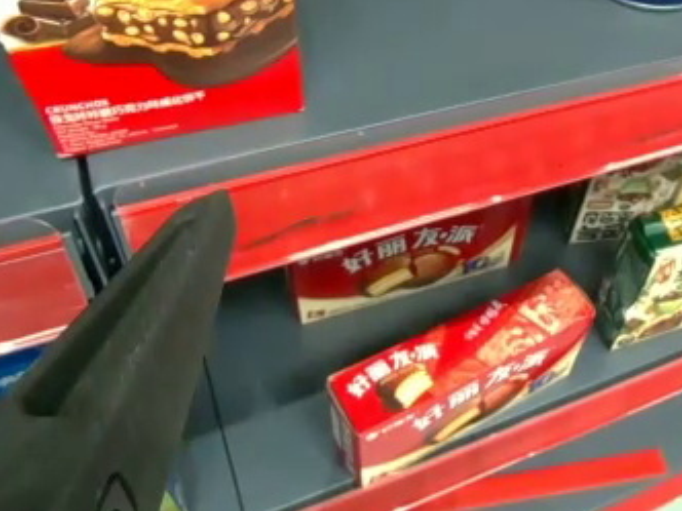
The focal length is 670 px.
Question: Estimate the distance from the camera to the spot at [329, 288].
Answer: Maybe 60.5 centimeters.

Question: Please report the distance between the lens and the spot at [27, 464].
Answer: About 7.7 centimeters.

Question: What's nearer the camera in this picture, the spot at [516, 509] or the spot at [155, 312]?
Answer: That's the spot at [155, 312].

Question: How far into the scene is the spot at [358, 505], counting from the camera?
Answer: Somewhere near 55.0 centimeters.

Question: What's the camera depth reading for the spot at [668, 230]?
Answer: Close to 50.0 centimeters.

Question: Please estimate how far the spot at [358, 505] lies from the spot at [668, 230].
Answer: They're about 33.1 centimeters apart.

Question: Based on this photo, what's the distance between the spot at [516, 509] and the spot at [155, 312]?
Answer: Roughly 78.9 centimeters in a straight line.

